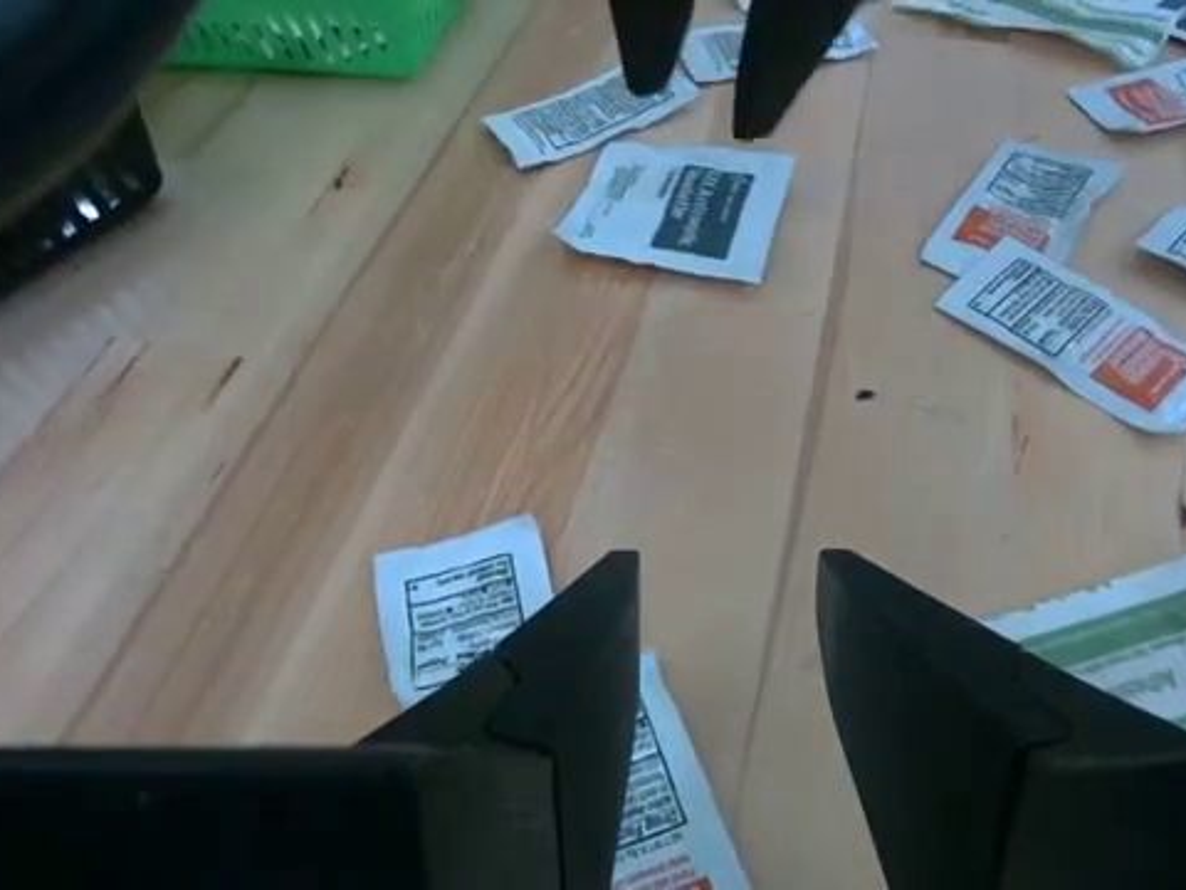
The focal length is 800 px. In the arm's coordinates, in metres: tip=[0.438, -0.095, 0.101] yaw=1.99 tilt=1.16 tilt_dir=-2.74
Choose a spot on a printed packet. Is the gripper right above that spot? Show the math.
Printed packet: at (470, 601)
Where the gripper would land: (714, 737)
Gap right in the image ≈ -0.046 m
Gap up in the image ≈ 0.027 m
Image right, in the arm's axes = (cos(yaw), sin(yaw)) = (cos(1.99), sin(1.99)) = (-0.407, 0.913)
Image up, in the arm's axes = (-sin(yaw), cos(yaw)) = (-0.913, -0.407)
Move = gap right × image right + gap up × image up = -0.046 × (-0.407, 0.913) + 0.027 × (-0.913, -0.407) = (-0.006, -0.053) m
Goal = tip + move = (0.438, -0.095) + (-0.006, -0.053) = (0.432, -0.148) m
Length of the move = √((-0.006)² + (-0.053)²) = 0.053 m
Lined up (within 0.02 m)? 0.053 ≥ 0.02, so no
